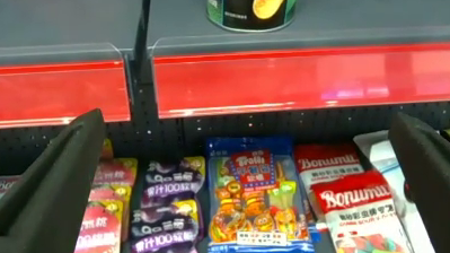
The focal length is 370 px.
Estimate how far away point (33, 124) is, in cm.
24.7
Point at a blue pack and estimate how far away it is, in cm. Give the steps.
Position in the image: (258, 224)
Opposite edges: (210, 198), (302, 197)
Size in pixels = sqrt((302 - 210)^2 + (198 - 197)^2) = 92 px
Physical size: about 15.3 cm
Distance = focal length * physical size / size in pixels = 370 * 15.3 / 92 = 61.5 cm
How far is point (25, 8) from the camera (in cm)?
28.8
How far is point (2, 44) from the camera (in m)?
0.246
